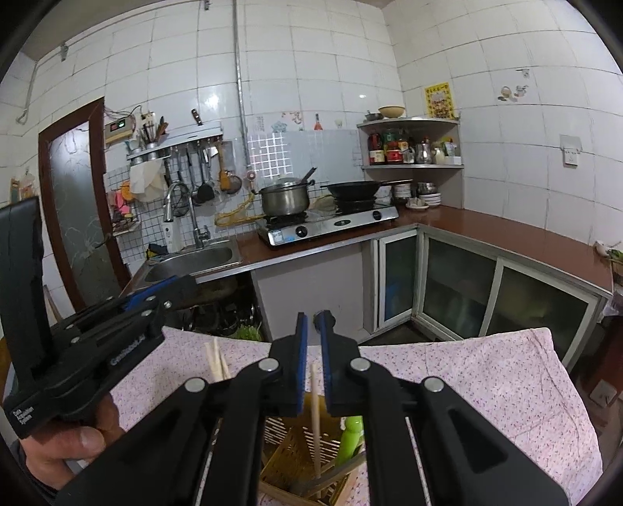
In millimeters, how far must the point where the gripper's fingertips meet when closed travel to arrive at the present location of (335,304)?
1155

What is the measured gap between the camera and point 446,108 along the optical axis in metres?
1.29

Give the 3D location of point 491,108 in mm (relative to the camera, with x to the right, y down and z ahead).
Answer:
(1128, -926, 972)

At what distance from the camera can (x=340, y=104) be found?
1.46 metres

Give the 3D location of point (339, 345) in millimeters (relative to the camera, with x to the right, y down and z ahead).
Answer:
(11, 37, 93)

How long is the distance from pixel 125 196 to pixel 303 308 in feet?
3.98

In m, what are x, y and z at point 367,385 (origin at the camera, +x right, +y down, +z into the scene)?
(0.017, 0.041, 0.066)

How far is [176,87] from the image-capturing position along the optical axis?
3.345 ft

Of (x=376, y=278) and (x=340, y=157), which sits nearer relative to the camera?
(x=376, y=278)

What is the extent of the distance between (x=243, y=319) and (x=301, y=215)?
0.71 metres

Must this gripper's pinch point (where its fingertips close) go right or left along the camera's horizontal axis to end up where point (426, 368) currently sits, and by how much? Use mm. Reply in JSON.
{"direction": "right", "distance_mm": 206}

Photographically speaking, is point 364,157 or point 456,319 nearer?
point 456,319

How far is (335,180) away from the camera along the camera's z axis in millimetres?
1616

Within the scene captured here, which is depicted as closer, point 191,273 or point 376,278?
point 191,273

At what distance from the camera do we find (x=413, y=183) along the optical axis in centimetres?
169.8

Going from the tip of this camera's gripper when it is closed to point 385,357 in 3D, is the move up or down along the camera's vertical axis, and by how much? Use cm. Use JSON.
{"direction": "down", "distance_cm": 15.6}

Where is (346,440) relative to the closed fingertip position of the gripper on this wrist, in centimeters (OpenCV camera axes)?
(2.8, 12.1, 2.9)

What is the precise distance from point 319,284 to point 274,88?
49.46 inches

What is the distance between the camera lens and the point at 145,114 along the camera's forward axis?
980mm

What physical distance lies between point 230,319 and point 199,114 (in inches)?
50.81

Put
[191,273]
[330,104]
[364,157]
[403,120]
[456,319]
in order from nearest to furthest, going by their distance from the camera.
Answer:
1. [191,273]
2. [456,319]
3. [403,120]
4. [330,104]
5. [364,157]

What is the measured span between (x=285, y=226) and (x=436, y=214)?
3.235 feet

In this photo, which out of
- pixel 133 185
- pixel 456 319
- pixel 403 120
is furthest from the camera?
pixel 403 120

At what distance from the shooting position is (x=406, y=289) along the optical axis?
1.38 meters

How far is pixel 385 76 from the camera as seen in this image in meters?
1.51

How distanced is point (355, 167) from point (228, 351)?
1.54 meters

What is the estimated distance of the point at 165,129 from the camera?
102.5 centimetres
